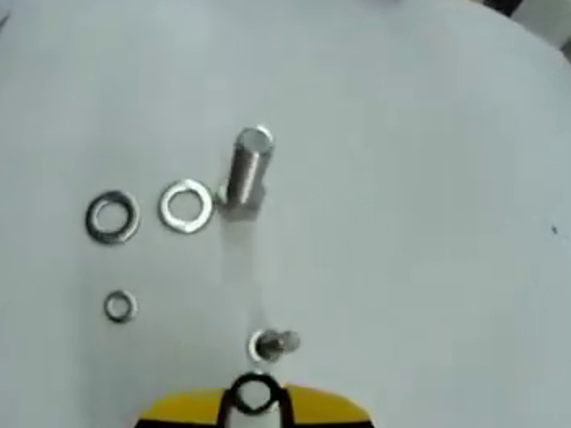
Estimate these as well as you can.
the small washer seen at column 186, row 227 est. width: 33 millimetres
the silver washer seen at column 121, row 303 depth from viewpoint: 191 millimetres
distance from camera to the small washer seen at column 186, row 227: 211 millimetres
